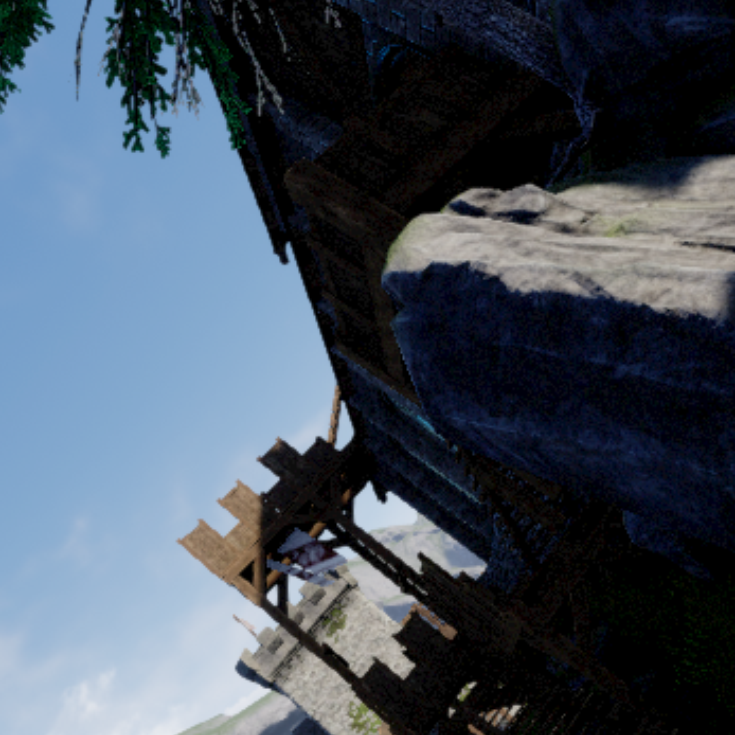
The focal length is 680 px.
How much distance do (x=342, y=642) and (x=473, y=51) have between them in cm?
5216

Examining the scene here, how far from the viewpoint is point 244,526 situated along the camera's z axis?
78.7ft

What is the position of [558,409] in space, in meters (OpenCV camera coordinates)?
(0.89, 0.21, 3.05)

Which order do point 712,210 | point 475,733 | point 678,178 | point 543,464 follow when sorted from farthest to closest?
point 475,733 → point 543,464 → point 678,178 → point 712,210

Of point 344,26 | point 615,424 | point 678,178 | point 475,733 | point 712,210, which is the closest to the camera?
point 615,424

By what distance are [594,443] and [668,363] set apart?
25.2 inches

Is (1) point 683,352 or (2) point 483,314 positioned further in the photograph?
(2) point 483,314

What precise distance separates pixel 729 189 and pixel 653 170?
0.50 m

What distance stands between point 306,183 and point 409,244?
14.0 feet

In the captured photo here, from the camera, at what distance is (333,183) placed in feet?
25.2

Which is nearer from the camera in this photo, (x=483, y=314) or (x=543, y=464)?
(x=483, y=314)

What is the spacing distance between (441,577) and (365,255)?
818 centimetres

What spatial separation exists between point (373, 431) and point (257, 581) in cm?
657

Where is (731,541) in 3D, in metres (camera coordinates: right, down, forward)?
(1.74, 0.83, 2.96)

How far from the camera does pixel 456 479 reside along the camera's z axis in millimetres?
20524

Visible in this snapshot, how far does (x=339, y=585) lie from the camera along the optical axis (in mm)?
55686

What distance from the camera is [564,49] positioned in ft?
14.2

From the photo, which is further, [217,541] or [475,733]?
[475,733]

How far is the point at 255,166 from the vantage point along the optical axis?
22.3 metres

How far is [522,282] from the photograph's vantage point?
303 cm

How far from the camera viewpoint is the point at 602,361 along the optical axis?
2687mm

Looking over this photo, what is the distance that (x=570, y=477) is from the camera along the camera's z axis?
356 centimetres

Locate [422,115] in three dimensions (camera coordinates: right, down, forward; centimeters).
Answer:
(70, -282, 831)
